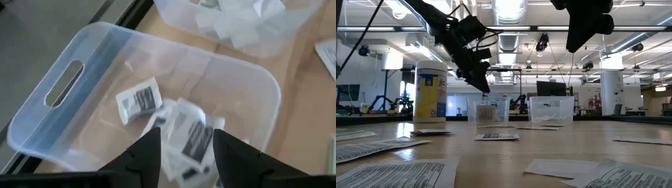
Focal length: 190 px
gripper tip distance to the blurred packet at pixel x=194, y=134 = 6.5 centimeters
